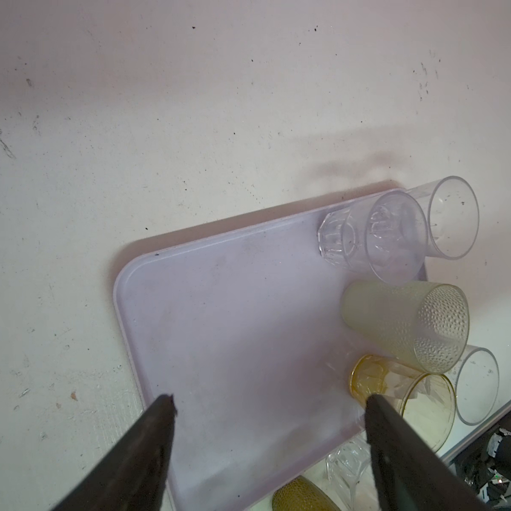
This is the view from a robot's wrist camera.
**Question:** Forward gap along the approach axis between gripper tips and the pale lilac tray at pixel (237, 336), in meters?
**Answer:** The pale lilac tray at pixel (237, 336): 0.170 meters.

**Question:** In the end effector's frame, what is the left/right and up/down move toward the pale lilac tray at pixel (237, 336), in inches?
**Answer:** The in-plane displacement from the gripper axis to the pale lilac tray at pixel (237, 336) amounts to 1.2 inches left and 4.8 inches down.

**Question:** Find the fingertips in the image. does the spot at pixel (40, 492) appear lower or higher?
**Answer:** The spot at pixel (40, 492) is lower in the image.

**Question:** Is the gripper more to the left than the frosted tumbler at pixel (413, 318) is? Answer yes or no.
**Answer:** Yes

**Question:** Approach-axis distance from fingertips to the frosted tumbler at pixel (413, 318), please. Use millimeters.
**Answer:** Approximately 135 millimeters.

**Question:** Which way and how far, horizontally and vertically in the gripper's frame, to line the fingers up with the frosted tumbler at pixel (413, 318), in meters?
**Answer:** It's 0.128 meters right and 0.073 meters down in the gripper's frame.

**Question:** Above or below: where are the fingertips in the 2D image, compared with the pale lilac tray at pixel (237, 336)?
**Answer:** In the 2D image, the fingertips are below the pale lilac tray at pixel (237, 336).

